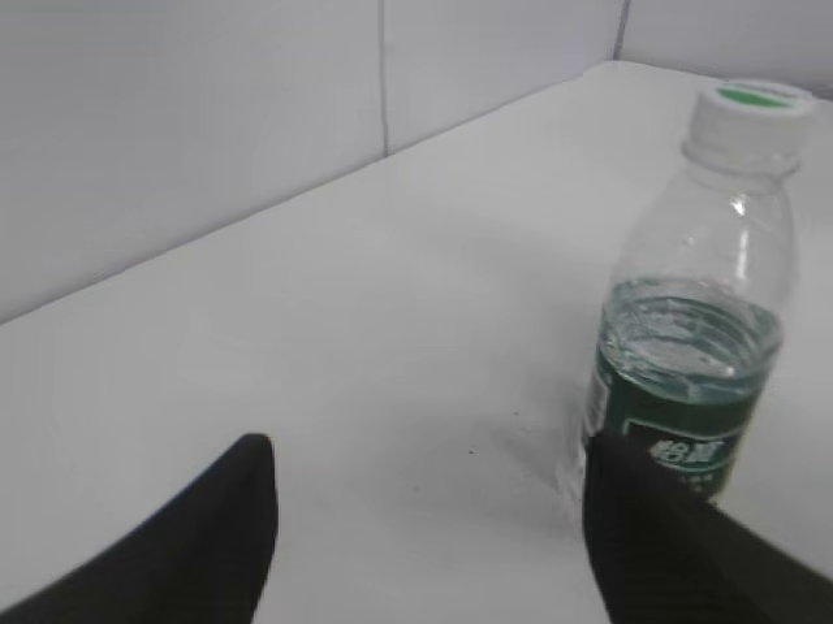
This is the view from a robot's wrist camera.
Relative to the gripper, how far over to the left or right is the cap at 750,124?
9.0 cm to the right.
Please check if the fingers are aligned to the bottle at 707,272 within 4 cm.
No.
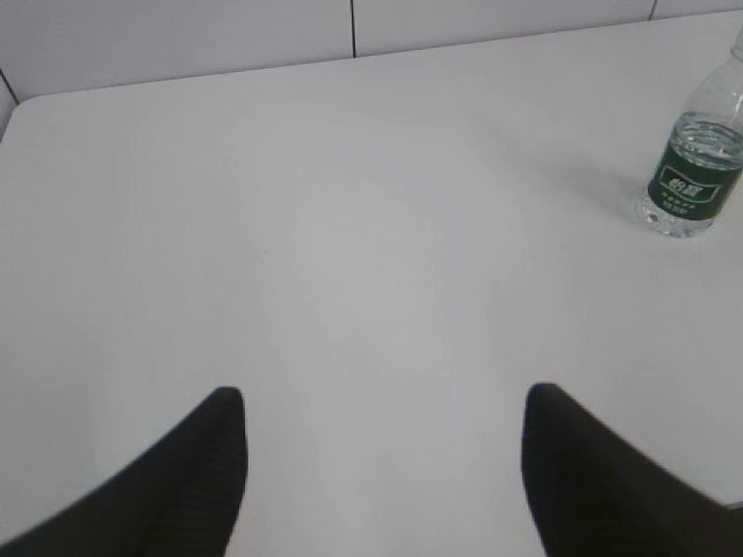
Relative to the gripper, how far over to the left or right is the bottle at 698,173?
23.9 cm to the right.
